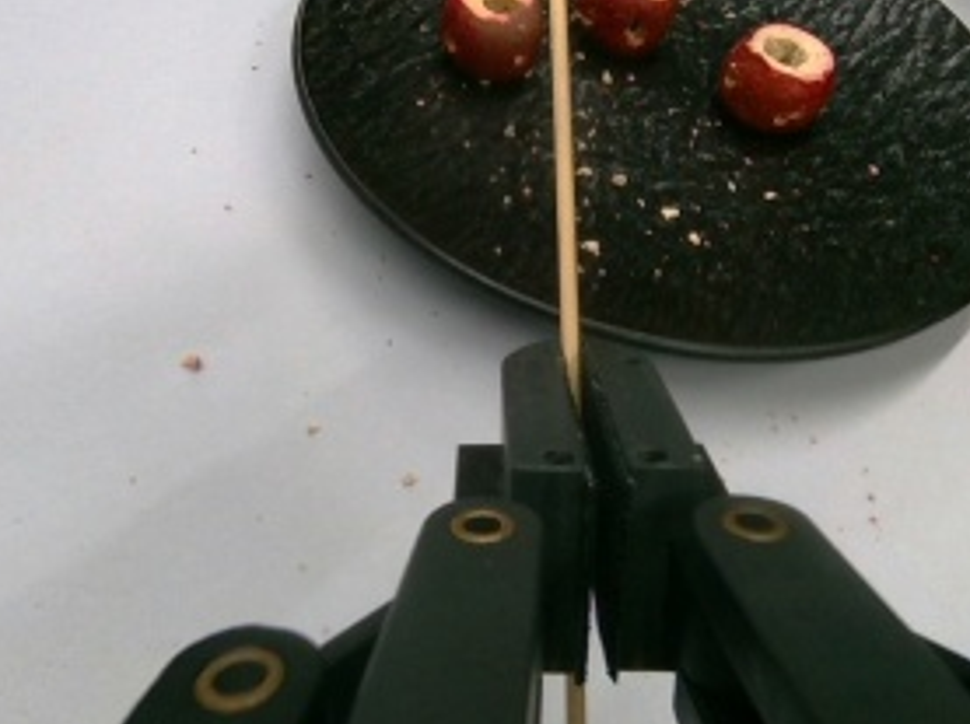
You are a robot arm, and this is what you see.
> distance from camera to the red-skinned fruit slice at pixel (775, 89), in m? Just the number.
0.209
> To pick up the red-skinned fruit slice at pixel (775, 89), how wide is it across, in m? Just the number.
0.030
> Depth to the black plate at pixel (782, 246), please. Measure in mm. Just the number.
195
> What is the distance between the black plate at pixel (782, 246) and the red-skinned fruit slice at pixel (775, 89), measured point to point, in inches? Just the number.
1.9
